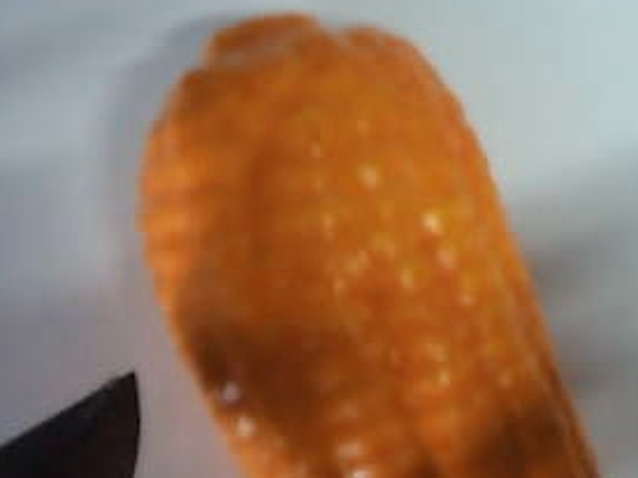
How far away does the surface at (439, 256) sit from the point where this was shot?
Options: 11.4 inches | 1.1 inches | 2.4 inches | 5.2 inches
5.2 inches
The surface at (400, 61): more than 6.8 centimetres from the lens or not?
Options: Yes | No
Yes
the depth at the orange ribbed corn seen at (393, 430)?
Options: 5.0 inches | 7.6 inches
5.0 inches
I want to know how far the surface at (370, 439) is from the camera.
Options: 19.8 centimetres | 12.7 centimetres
12.7 centimetres
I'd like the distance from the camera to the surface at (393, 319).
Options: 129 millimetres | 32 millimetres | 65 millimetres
129 millimetres
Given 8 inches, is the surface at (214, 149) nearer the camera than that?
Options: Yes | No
Yes
